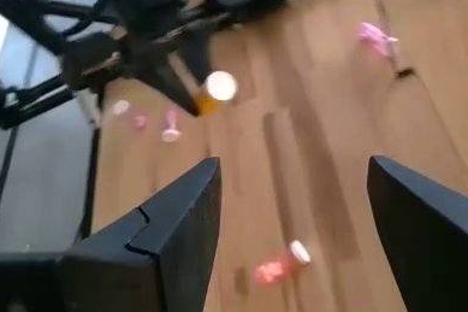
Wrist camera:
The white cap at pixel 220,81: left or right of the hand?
left
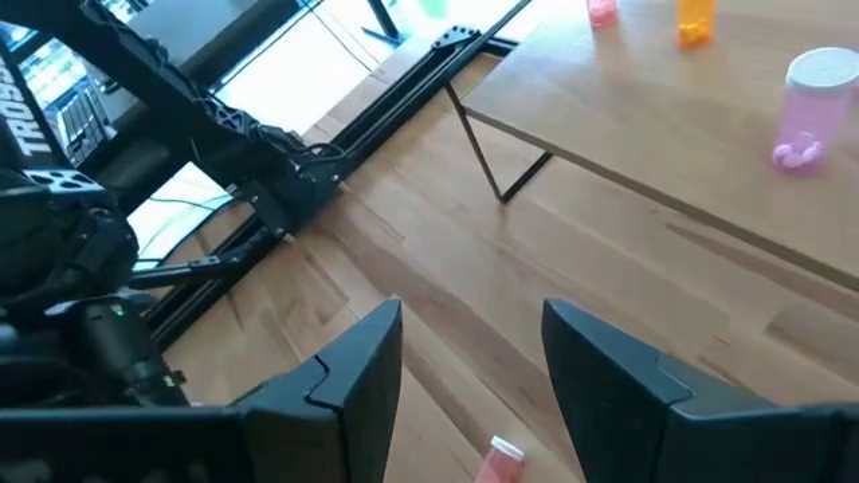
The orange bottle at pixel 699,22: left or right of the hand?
right
